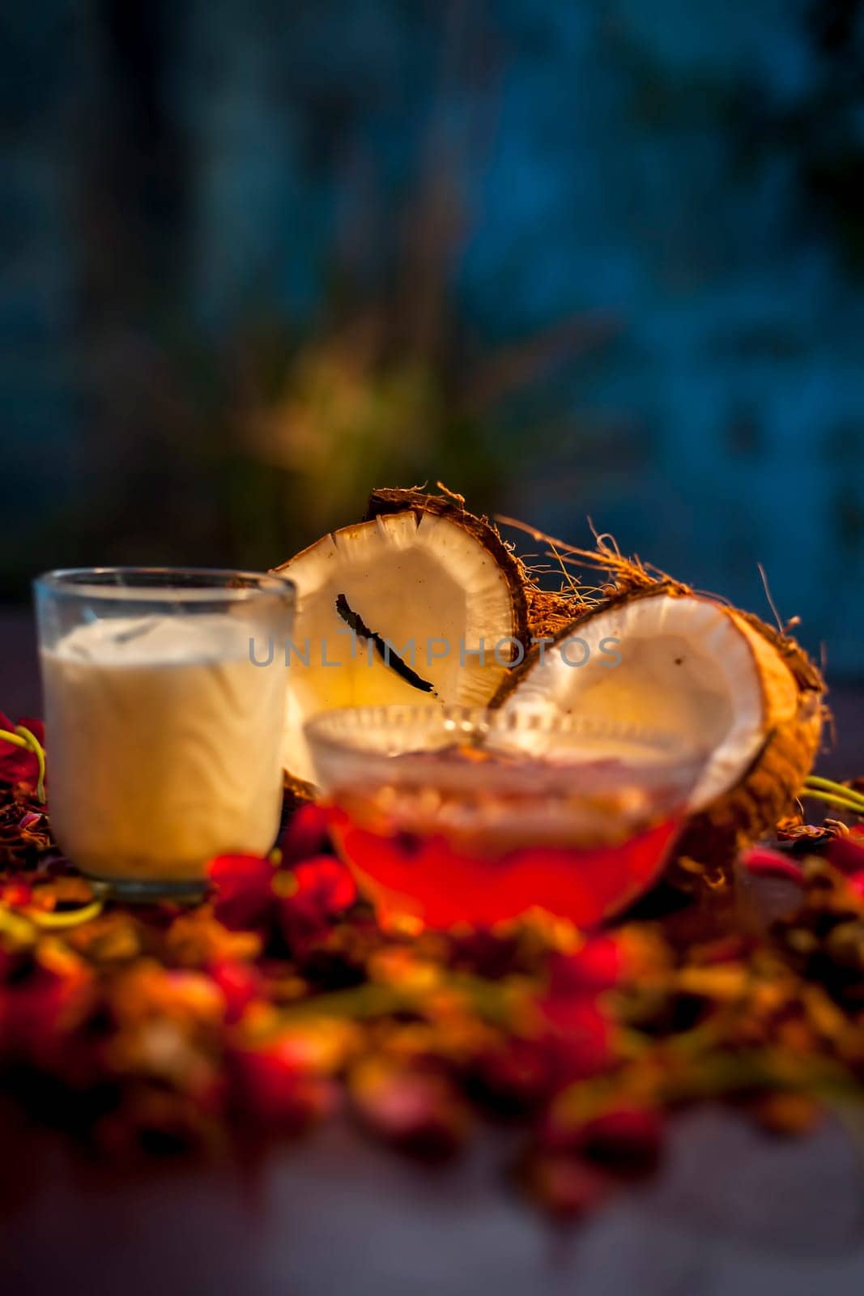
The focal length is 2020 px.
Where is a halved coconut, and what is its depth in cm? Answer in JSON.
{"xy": [691, 700], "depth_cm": 64.1}
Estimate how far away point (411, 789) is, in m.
0.53
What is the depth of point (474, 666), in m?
0.67
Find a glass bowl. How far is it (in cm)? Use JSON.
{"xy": [500, 810], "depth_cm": 52.0}
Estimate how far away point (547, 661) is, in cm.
64.8
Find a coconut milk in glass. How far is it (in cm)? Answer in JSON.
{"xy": [162, 718], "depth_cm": 56.9}
